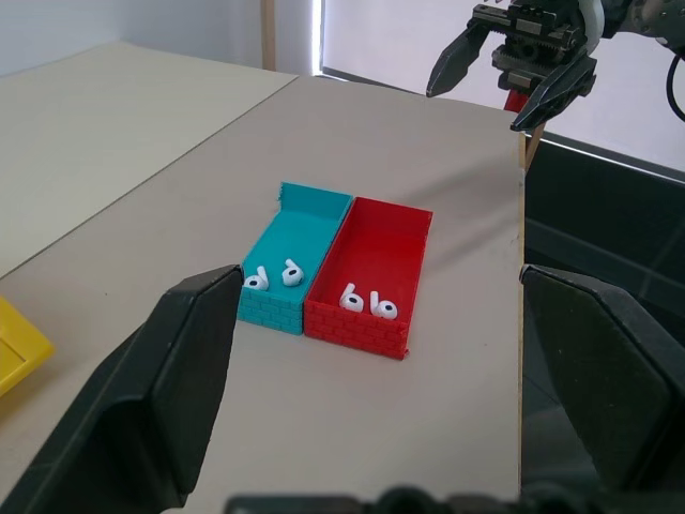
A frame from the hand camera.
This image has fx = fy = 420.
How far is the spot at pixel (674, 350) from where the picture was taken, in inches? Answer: 2.5 inches
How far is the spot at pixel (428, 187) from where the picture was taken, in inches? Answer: 18.0 inches
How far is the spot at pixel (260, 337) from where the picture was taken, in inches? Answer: 11.2 inches
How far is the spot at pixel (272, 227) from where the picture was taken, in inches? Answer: 15.0 inches
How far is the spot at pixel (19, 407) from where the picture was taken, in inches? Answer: 9.2 inches
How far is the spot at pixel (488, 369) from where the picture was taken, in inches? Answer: 10.9 inches
